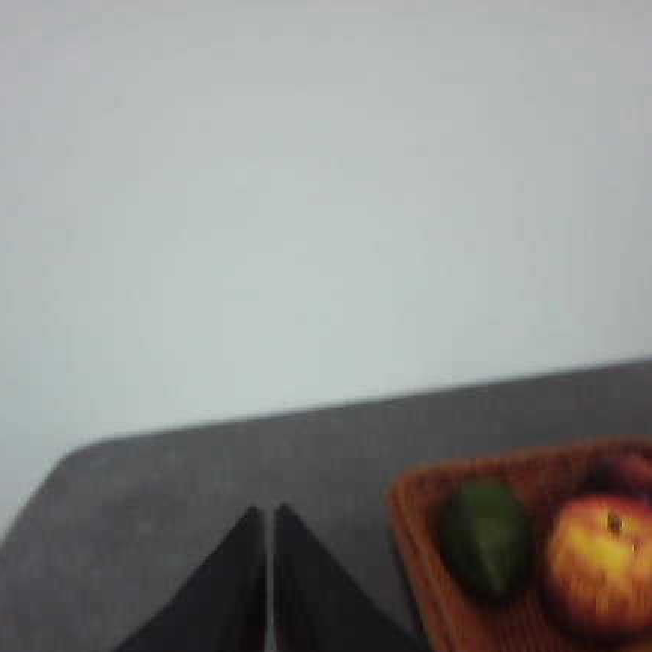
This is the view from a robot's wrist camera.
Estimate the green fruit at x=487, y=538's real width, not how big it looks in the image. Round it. 0.05 m
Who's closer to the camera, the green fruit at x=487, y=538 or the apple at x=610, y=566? the apple
